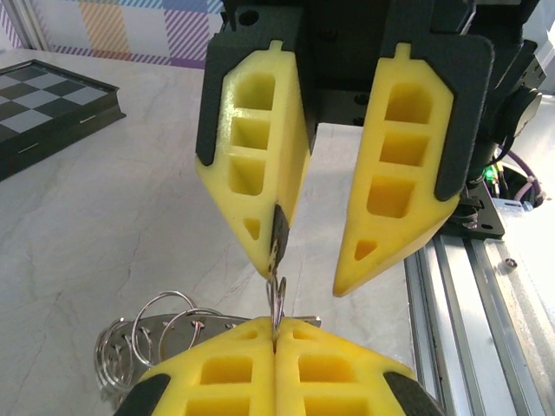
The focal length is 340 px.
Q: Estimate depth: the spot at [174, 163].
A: About 40.7 centimetres
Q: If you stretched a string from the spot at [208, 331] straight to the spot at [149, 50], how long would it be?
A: About 65.4 centimetres
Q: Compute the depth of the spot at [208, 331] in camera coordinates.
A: About 23.6 centimetres
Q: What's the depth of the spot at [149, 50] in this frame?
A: About 69.8 centimetres
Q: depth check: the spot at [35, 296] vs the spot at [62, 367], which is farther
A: The spot at [35, 296]
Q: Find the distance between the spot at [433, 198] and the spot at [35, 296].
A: About 30.2 centimetres
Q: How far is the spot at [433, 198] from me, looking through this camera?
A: About 8.3 centimetres
